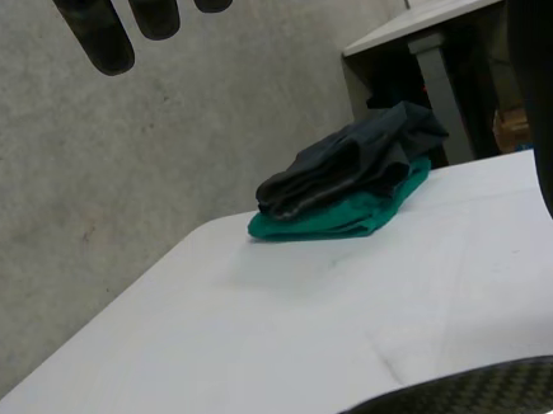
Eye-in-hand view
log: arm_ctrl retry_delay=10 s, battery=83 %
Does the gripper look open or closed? The gripper looks open.
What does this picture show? It shows a small stack of folded black and green fabric on a white table, seen from a gripper's camera.
If you stretched a string from the green cloth at (332, 217) straight to point (56, 144), how long would it be? I need it in inches. 17.1
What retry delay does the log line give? The retry delay is 10 s.
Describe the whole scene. A folded black fabric item rests on top of a folded green one on a white tabletop. A plain, mottled grey surface lies beyond the table, and part of another piece of furniture with a grey leg is visible at the upper right. Dark parts of the gripper show around the edges of the view.
